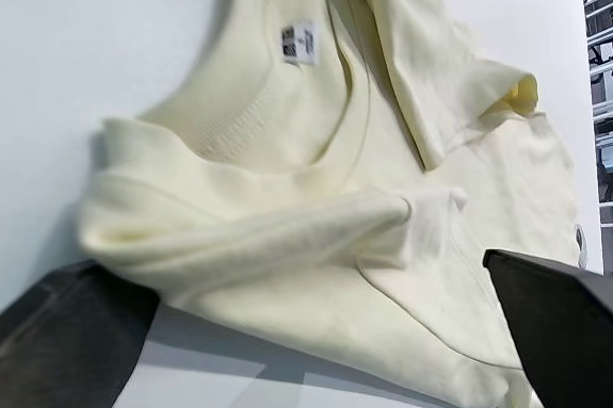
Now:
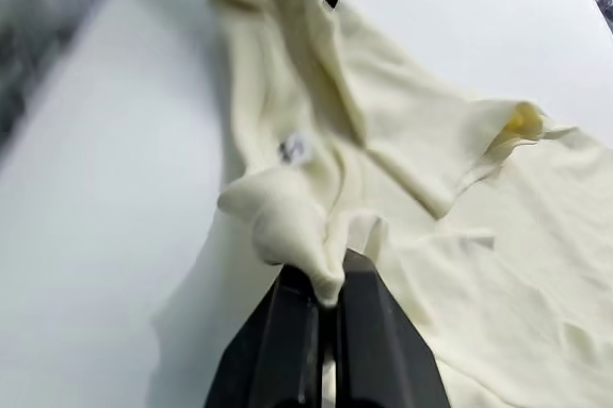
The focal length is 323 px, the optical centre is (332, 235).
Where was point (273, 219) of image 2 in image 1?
moved
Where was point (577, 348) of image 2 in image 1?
hidden
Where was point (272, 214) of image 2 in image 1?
moved
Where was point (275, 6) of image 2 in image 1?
out of view
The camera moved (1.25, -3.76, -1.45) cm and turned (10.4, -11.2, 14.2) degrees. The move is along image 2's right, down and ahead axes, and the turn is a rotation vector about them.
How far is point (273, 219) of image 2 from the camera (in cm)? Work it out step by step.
In image 1: it moved, so can't triangulate
Depth by eye ~ 7.8 cm
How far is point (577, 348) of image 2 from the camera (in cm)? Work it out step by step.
In image 1: hidden, so can't triangulate
Depth by eye ~ 17.6 cm
